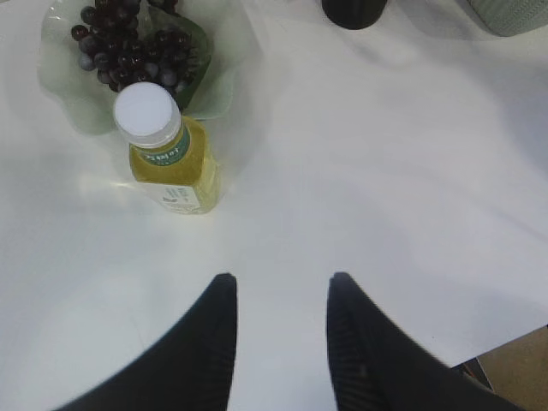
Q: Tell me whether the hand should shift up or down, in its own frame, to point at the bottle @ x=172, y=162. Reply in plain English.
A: In the tool frame, the vertical direction toward the bottle @ x=172, y=162 is down.
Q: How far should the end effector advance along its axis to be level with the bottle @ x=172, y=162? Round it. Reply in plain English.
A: Measured along the approach axis, the fingertips are short of the bottle @ x=172, y=162 by 21 cm.
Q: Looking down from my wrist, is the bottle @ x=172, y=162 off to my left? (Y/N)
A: Y
